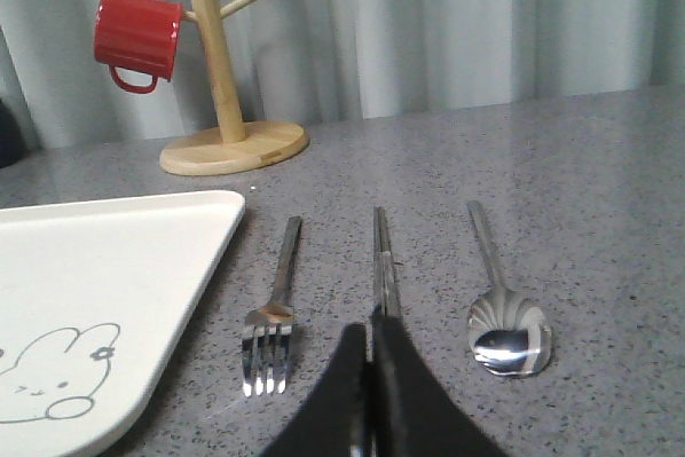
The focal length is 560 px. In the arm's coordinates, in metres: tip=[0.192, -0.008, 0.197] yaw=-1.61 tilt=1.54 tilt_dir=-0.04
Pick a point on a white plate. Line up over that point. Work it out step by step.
White plate: at (105, 277)
Spot straight below the gripper: below the picture
Gap right in the picture: about -0.176 m
Gap up in the picture: about 0.215 m
Picture right, in the arm's axes = (cos(yaw), sin(yaw)) = (cos(-1.61), sin(-1.61)) = (-0.039, -0.999)
Picture up, in the arm's axes = (-sin(yaw), cos(yaw)) = (0.999, -0.039)
Move = gap right * picture right + gap up * picture up = -0.176 * (-0.039, -0.999) + 0.215 * (0.999, -0.039) = (0.222, 0.167) m
New position = tip + move = (0.192, -0.008) + (0.222, 0.167) = (0.414, 0.159) m
Length of the move = sqrt(0.222^2 + 0.167^2) = 0.278 m
Lined up already (within 0.02 m)? 0.278 >= 0.02, so no
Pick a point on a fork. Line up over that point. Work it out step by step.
Fork: at (268, 324)
Spot straight below the gripper: below the picture
Gap right in the picture: about -0.057 m
Gap up in the picture: about 0.128 m
Picture right, in the arm's axes = (cos(yaw), sin(yaw)) = (cos(-1.61), sin(-1.61)) = (-0.039, -0.999)
Picture up, in the arm's axes = (-sin(yaw), cos(yaw)) = (0.999, -0.039)
Move = gap right * picture right + gap up * picture up = -0.057 * (-0.039, -0.999) + 0.128 * (0.999, -0.039) = (0.130, 0.052) m
New position = tip + move = (0.192, -0.008) + (0.130, 0.052) = (0.322, 0.044) m
Length of the move = sqrt(0.130^2 + 0.052^2) = 0.140 m
Lined up already (within 0.02 m)? 0.140 >= 0.02, so no
